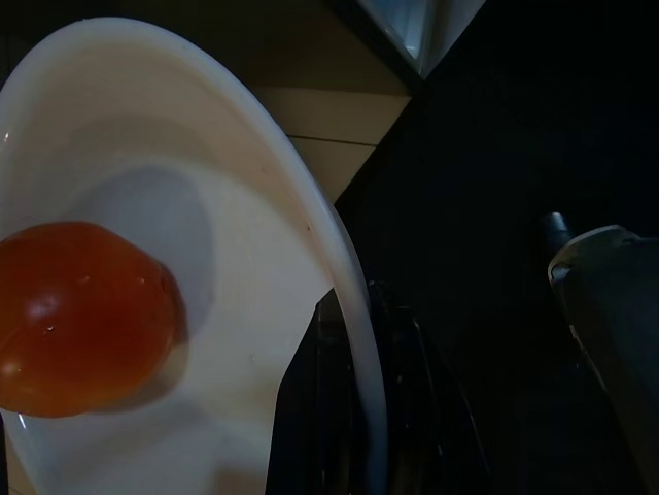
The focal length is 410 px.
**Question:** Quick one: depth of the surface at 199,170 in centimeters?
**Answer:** The depth is 12.5 centimetres.

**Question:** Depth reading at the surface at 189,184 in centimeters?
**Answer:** About 13.0 centimetres.

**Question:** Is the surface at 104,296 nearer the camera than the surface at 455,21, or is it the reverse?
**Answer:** The surface at 104,296 is closer to the camera.

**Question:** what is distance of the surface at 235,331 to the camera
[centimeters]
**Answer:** 13.3 centimetres.

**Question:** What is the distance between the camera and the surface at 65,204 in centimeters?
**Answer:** Maybe 15.6 centimetres.

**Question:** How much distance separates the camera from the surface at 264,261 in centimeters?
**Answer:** Maybe 12.2 centimetres.

